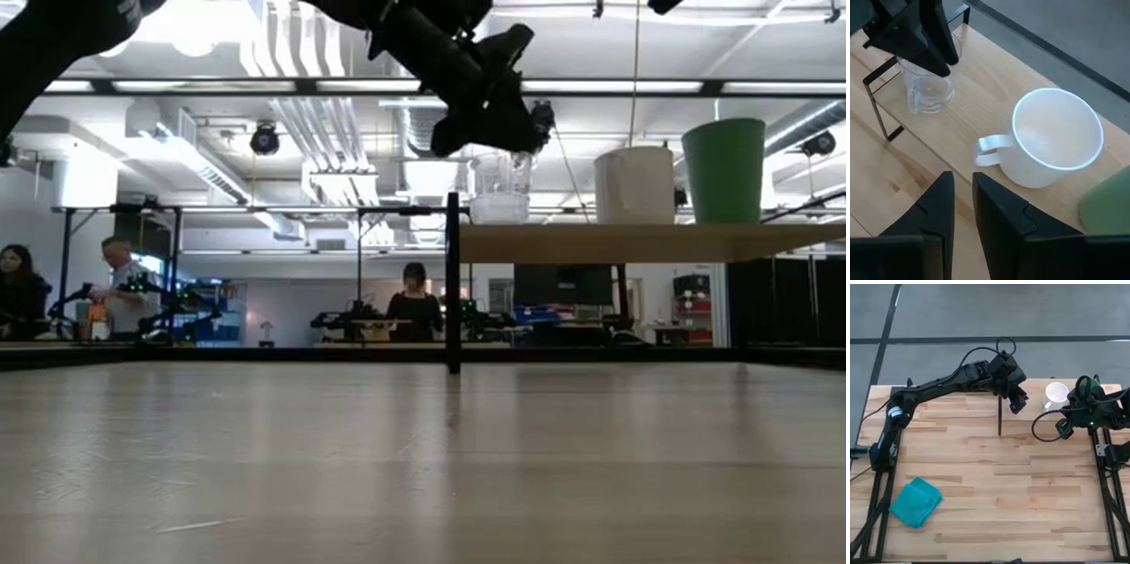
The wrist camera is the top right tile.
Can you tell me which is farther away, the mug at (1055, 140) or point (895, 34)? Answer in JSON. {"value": "mug at (1055, 140)"}
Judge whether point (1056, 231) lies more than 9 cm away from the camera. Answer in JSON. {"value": false}
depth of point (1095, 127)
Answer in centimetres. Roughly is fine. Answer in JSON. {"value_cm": 25}
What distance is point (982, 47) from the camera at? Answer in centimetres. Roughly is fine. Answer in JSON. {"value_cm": 39}
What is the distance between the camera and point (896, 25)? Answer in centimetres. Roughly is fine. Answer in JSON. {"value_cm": 19}
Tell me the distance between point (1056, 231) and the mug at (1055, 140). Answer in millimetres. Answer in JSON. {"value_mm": 234}
